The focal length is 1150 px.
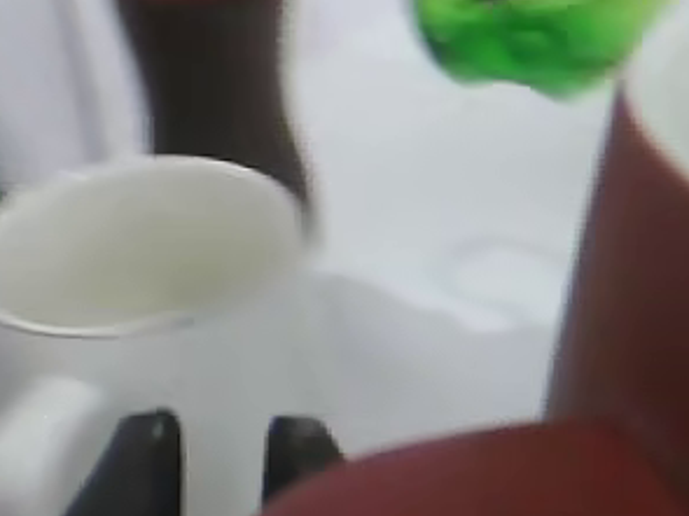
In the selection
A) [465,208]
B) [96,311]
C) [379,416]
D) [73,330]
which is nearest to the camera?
[73,330]

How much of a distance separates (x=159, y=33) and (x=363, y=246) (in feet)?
0.387

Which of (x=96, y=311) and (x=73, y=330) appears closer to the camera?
(x=73, y=330)

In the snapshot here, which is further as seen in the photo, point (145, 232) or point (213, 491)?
point (145, 232)

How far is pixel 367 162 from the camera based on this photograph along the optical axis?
491mm

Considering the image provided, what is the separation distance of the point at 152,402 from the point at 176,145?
15.7 centimetres

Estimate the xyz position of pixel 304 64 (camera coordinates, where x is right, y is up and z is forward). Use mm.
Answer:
(-20, 102, 600)

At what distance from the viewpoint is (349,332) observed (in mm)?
378

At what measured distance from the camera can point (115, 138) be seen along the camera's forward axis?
1.700ft

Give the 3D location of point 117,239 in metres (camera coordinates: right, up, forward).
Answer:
(-0.060, 0.005, 0.303)

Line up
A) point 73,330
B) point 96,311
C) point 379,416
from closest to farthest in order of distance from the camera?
point 73,330 < point 96,311 < point 379,416

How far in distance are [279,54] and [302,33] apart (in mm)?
232

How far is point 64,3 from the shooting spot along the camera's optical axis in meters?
0.476

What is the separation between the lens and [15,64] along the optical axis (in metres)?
0.465

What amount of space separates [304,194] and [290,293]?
15.1cm

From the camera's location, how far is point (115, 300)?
11.98 inches

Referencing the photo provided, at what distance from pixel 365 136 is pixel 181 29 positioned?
17.4 centimetres

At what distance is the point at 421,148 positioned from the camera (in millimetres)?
499

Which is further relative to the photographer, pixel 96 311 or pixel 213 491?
pixel 96 311

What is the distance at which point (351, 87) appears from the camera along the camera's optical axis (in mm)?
569

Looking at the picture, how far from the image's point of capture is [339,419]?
0.340 m

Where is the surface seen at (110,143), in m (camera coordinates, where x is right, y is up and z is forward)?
(-0.107, 0.052, 0.518)

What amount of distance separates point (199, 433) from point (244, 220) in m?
0.068
